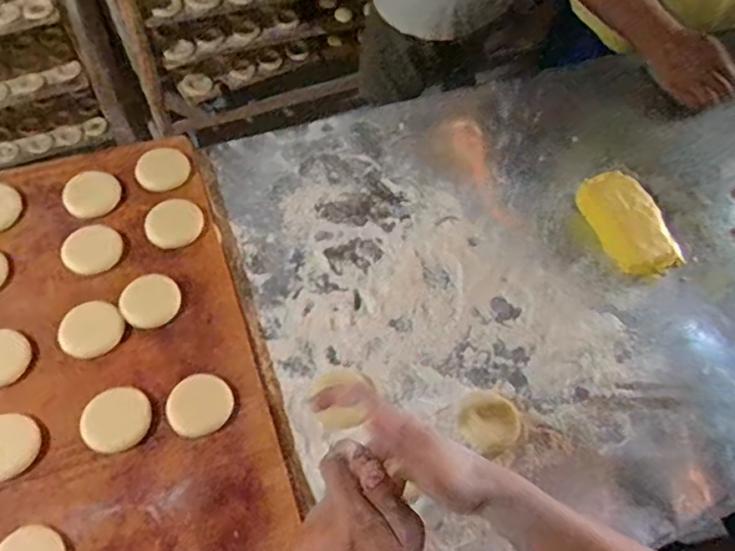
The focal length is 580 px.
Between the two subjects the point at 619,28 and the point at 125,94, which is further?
the point at 125,94

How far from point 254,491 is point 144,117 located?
1.468 m

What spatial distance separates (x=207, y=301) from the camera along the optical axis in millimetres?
653

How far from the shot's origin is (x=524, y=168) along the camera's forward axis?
2.612ft

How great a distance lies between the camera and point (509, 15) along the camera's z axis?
1209 millimetres

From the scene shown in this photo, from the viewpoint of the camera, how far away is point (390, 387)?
2.090 ft

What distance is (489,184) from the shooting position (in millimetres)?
782

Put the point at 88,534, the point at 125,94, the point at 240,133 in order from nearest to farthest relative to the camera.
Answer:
the point at 88,534, the point at 125,94, the point at 240,133

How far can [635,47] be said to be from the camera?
92.9 centimetres

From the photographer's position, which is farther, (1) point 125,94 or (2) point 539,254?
(1) point 125,94

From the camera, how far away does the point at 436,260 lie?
0.723 m

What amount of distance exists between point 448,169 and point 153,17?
1076 millimetres

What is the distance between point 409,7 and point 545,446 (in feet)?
3.398

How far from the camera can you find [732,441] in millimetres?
620

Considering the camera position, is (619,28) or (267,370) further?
(619,28)

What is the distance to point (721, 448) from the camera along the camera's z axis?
61.6 centimetres

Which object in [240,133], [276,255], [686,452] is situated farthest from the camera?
[240,133]

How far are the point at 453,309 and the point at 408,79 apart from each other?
2.833 feet

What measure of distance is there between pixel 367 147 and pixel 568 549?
1.832 ft

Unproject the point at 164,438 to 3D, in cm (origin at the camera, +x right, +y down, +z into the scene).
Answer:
(-20.1, 16.1, 57.6)

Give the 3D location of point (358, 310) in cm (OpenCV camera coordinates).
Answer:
(-1.0, 4.1, 68.3)

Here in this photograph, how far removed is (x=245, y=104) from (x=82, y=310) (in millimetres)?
1352

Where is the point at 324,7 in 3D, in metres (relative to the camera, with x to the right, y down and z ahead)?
(-0.126, -0.786, 1.709)
